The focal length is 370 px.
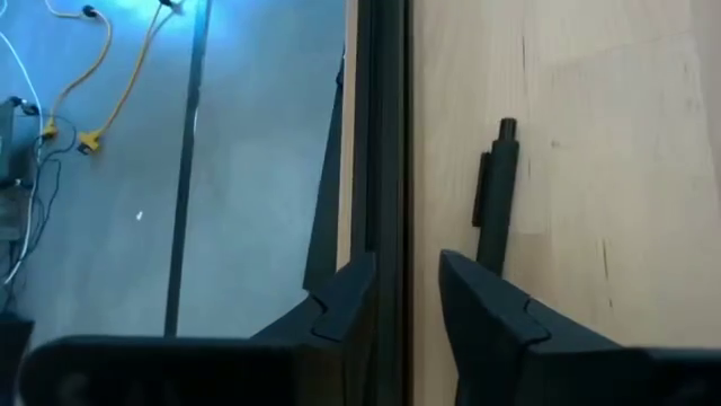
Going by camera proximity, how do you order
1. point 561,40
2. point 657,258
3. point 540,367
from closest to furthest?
point 540,367, point 657,258, point 561,40

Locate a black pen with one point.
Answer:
(495,197)

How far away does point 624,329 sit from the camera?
117 mm

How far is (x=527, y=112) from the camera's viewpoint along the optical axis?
0.143 meters

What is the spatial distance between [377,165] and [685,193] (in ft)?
0.343

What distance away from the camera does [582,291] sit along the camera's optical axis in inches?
4.87

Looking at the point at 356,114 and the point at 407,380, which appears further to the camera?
the point at 356,114

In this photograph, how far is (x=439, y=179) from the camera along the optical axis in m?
0.152

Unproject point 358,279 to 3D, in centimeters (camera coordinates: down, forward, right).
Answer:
(1.7, 8.6, -0.1)

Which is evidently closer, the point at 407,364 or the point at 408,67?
the point at 407,364

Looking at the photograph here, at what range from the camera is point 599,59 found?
135mm

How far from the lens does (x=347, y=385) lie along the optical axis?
0.065m

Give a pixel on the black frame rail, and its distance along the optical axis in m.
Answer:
(383, 134), 0.152 m

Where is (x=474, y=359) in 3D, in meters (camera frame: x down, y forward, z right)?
(0.032, 0.077, 0.024)

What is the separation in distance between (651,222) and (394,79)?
108 millimetres

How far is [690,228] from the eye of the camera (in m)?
0.114

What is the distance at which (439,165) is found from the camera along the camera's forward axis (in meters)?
0.154

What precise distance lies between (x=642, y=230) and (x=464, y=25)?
108 mm

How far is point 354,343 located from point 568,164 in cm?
10.8
